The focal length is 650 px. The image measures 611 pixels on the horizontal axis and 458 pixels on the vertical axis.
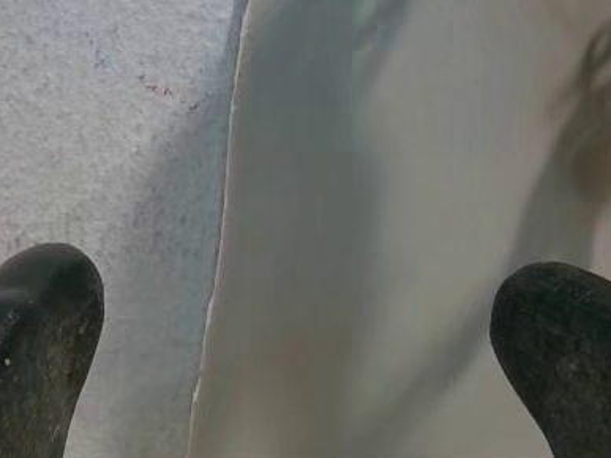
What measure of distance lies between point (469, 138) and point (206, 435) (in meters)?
0.112

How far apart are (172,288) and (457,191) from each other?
0.081 meters

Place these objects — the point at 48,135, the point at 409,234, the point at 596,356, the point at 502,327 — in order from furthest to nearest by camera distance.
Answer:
the point at 409,234, the point at 48,135, the point at 502,327, the point at 596,356

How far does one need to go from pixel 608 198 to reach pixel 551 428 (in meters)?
0.118

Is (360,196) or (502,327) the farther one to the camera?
(360,196)

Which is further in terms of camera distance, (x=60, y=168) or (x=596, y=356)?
(x=60, y=168)

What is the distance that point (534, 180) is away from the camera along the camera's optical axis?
0.182 m

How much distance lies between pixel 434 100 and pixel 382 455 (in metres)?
0.112

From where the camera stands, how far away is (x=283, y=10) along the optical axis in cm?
15.0

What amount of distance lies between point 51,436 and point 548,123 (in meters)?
0.148

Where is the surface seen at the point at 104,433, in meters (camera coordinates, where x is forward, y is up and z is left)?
(0.178, -0.058, 0.057)

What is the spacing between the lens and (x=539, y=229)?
18.8 cm

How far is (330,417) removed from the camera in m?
0.195

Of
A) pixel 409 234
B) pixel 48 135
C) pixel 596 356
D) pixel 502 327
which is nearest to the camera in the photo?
pixel 596 356

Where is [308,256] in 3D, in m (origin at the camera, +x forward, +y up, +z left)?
(0.174, -0.008, -0.001)

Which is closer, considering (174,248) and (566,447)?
(566,447)

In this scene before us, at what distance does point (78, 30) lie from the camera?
0.141m

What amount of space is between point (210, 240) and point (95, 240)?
0.096ft

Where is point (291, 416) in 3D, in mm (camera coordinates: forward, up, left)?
(191, -56, 4)

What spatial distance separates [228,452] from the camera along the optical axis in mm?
191

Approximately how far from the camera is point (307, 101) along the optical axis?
159 millimetres

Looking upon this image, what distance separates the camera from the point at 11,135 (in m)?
0.145

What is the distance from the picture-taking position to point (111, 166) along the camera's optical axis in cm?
15.3
